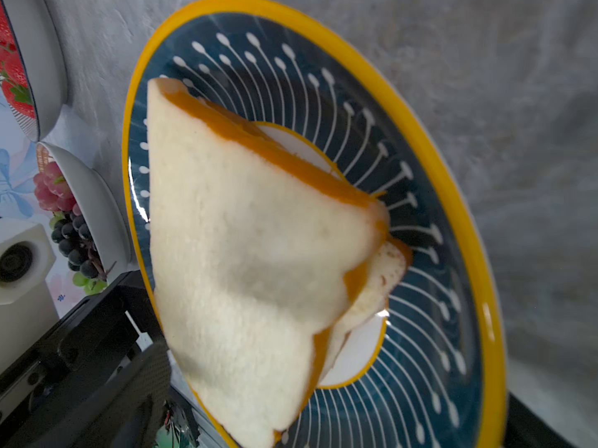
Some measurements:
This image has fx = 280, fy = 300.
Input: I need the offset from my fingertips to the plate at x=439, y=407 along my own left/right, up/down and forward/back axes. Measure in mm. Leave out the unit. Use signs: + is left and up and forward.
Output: -41, -6, -11
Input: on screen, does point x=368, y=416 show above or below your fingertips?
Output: below
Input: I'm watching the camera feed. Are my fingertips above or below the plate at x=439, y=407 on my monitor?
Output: above
